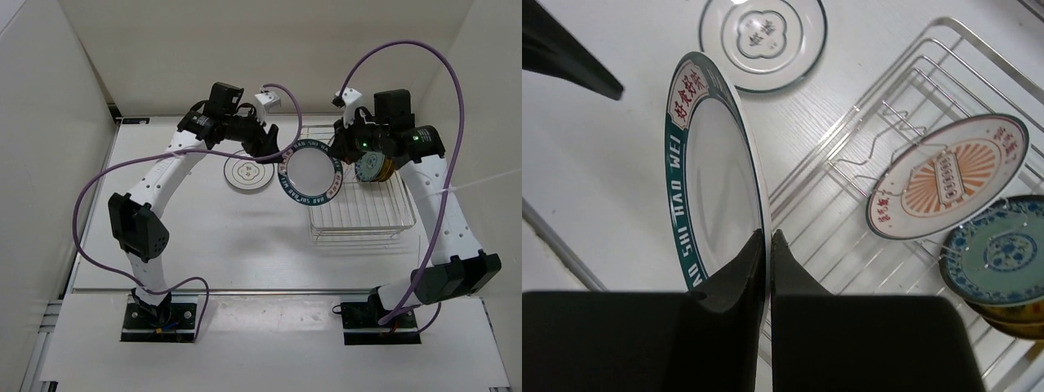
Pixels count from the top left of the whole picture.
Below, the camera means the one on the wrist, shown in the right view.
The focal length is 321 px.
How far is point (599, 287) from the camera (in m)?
0.457
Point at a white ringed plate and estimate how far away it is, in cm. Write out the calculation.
Pixel: (763, 37)
Edges: (701, 45), (824, 45)
Size in the image = 824 − 701 = 123 px
True size ≈ 17.8 cm
Distance = focal length × true size ÷ size in the image = 321 × 17.8 ÷ 123 = 46.5 cm
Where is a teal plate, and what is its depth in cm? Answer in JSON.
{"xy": [1004, 250], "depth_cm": 36.2}
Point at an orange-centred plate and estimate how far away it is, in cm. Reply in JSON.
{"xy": [946, 175], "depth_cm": 34.2}
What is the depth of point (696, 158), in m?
0.237
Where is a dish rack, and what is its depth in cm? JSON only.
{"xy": [848, 220], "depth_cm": 43.9}
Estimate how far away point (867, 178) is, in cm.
44.0
